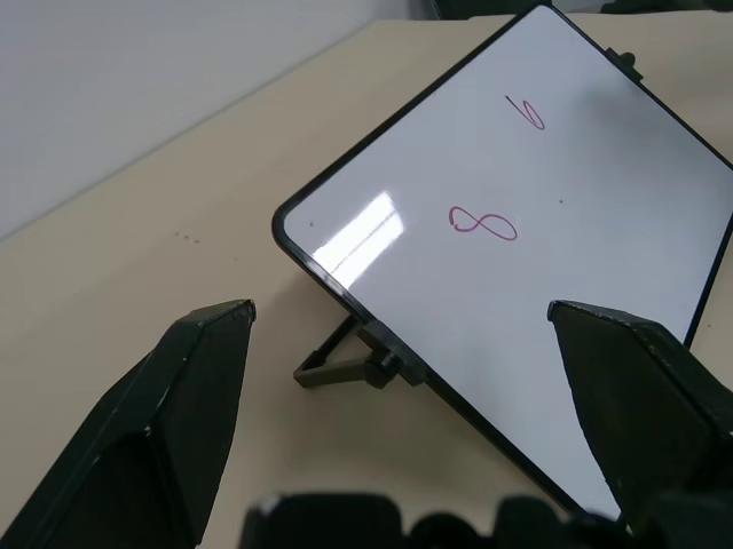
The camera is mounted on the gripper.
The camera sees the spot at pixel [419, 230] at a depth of 8 inches.
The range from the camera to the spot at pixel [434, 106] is 9 inches.
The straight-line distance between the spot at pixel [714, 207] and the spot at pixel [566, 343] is 11 inches.
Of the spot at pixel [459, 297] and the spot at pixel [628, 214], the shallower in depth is the spot at pixel [459, 297].
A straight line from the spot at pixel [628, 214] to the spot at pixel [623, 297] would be 2 inches long.
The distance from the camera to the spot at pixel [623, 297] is 9 inches.
